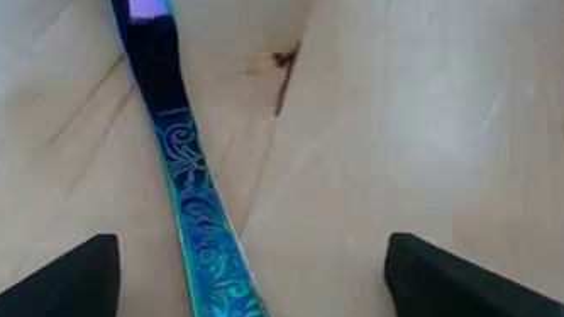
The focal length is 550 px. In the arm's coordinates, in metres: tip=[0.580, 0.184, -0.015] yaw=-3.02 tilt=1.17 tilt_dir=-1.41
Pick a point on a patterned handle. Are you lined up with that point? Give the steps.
Patterned handle: at (234, 312)
Going straight down, the gripper lands at: (259, 258)
Gap right in the picture ≈ -0.005 m
Gap up in the picture ≈ -0.017 m
Picture right, in the arm's axes = (cos(yaw), sin(yaw)) = (cos(-3.02), sin(-3.02)) = (-0.993, -0.121)
Picture up, in the arm's axes = (-sin(yaw), cos(yaw)) = (0.121, -0.993)
Move = gap right × picture right + gap up × picture up = -0.005 × (-0.993, -0.121) + (-0.017) × (0.121, -0.993) = (0.003, 0.017) m
Goal = tip + move = (0.580, 0.184) + (0.003, 0.017) = (0.583, 0.201) m
Distance to move = √(0.003² + 0.017²) = 0.017 m
Lined up (within 0.02 m)? 0.017 < 0.02, so yes
